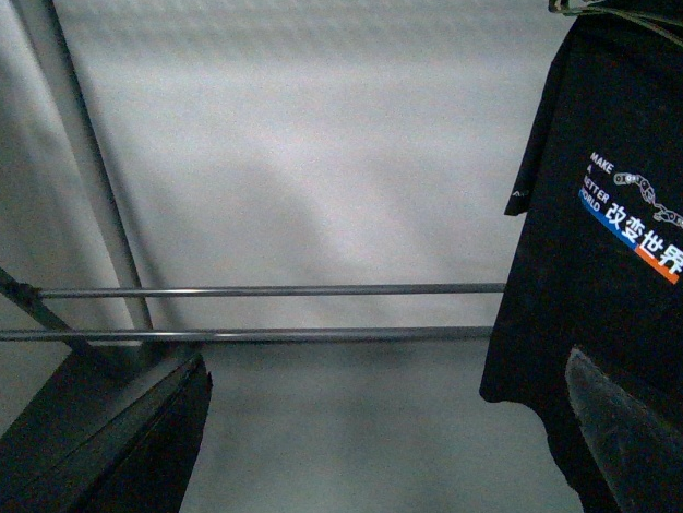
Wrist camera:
measured depth of the surface at (642, 56): 53.1 cm
camera-to-surface at (589, 416) distance: 9.0 cm
the surface at (576, 400) z distance from camera: 9.5 cm
farther from viewpoint the surface at (32, 49) vs the surface at (93, 210): the surface at (93, 210)
the surface at (82, 100) depth from viewpoint: 128.1 cm
camera range to the surface at (35, 106): 119.5 cm
